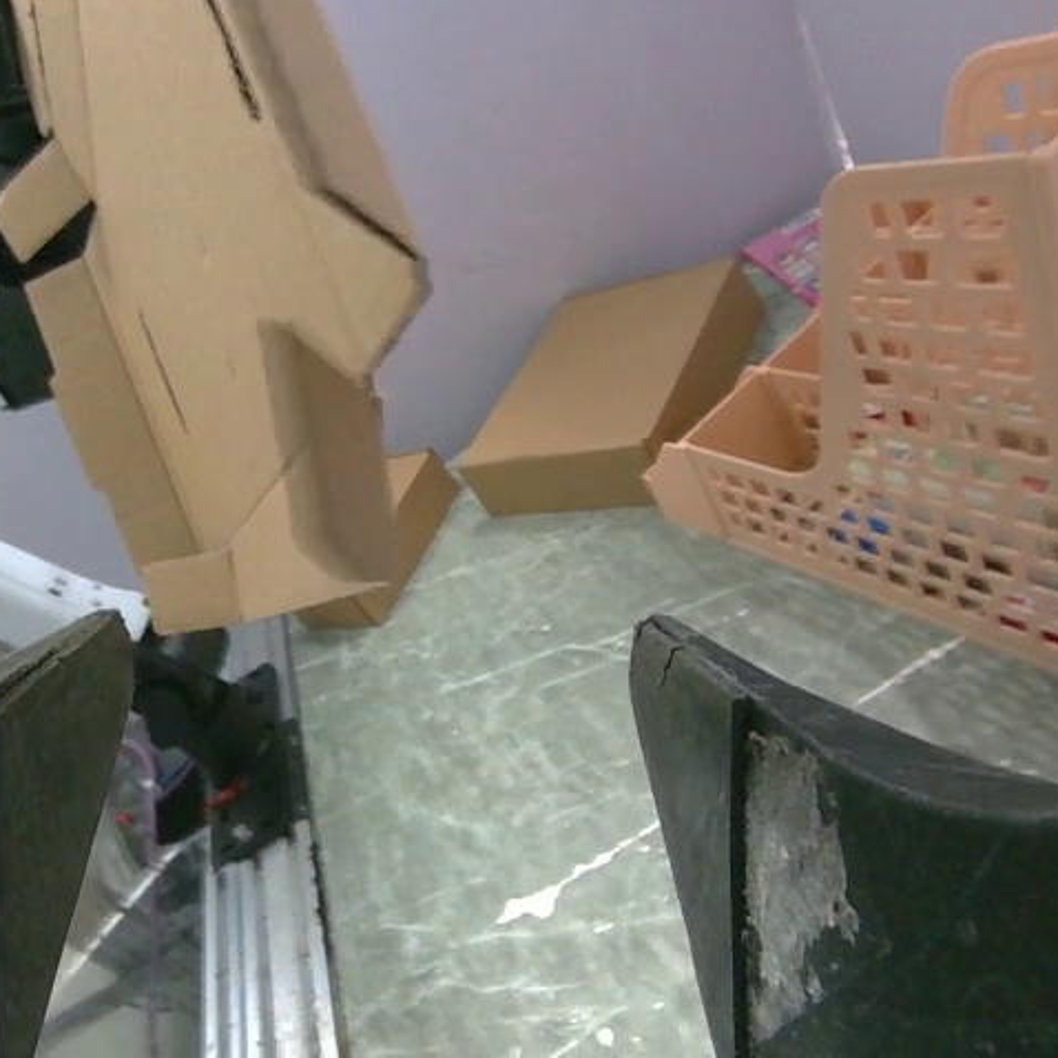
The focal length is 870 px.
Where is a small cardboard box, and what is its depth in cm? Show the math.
Pixel: (636, 359)
Opposite edges: (528, 512), (701, 266)
Span in the image = √((701 − 528)² + (512 − 266)²) = 301 px
True span ≈ 27.9 cm
Distance from the camera = focal length × true span / span in the image = 870 × 27.9 / 301 = 80.6 cm
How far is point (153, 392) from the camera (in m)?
0.31
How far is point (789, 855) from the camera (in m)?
0.08
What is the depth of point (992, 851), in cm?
5.5
